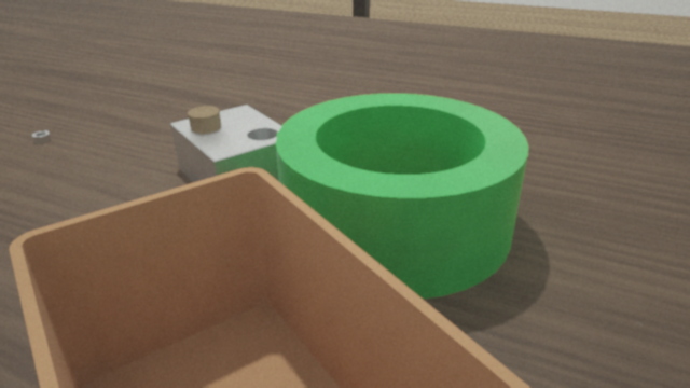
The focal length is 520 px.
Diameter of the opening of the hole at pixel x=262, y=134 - 0.7 inches
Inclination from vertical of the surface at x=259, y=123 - 89°
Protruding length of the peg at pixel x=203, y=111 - 0.4 inches
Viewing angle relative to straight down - 60°
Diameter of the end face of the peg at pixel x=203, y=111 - 0.7 inches
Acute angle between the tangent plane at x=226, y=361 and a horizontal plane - 0°
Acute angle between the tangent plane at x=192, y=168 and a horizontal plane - 90°
